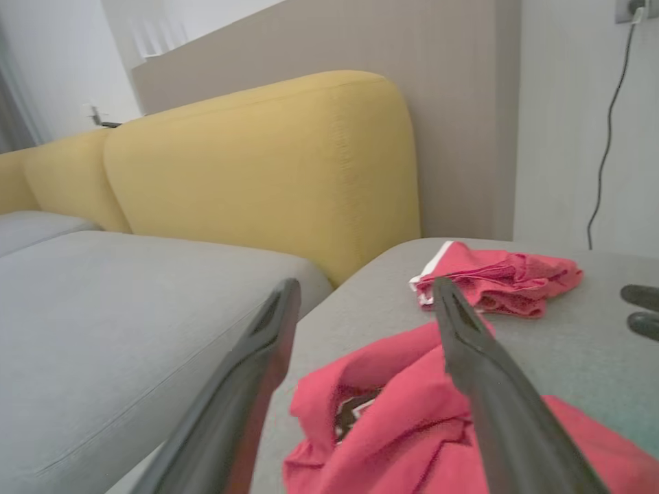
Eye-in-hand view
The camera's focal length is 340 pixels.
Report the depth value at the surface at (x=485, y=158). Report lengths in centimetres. approx. 75 centimetres
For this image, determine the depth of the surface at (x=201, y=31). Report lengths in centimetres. approx. 153 centimetres
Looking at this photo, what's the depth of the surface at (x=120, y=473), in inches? approx. 15 inches
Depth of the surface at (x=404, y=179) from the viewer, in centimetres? approx. 78 centimetres
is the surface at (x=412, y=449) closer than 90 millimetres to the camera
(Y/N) N
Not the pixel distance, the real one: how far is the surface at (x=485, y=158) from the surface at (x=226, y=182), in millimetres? approx. 624 millimetres
